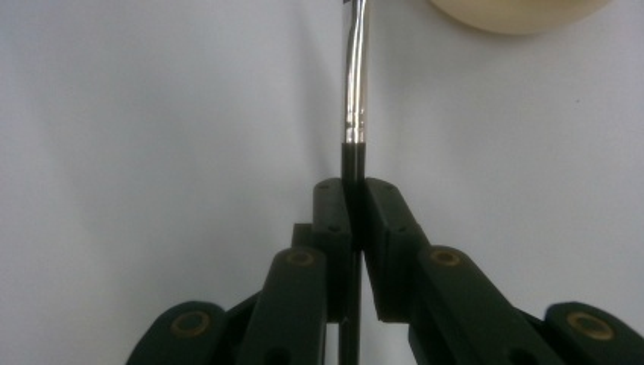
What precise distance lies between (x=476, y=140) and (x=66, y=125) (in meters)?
0.167

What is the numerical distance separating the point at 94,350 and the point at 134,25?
0.132 meters

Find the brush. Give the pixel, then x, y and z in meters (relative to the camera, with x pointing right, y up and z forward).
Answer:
(354, 75), at (0.008, 0.027, 0.083)

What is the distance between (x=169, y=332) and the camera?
52 mm

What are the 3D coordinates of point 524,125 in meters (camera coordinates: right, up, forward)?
(0.087, 0.024, 0.141)

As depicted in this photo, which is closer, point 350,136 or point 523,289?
point 350,136

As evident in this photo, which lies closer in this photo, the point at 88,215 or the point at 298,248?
the point at 298,248

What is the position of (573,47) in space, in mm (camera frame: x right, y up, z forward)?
(109, 58, 141)

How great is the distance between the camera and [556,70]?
141 mm

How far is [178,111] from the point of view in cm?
13.2

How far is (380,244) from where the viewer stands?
0.242 feet

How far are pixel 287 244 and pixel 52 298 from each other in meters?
0.096

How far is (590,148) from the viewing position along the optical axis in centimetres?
14.3

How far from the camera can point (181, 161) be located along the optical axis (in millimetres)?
133

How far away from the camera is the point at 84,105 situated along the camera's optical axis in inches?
5.12

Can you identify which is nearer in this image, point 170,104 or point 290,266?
point 290,266

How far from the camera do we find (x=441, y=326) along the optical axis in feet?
0.180

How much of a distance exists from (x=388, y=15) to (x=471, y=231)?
0.097m
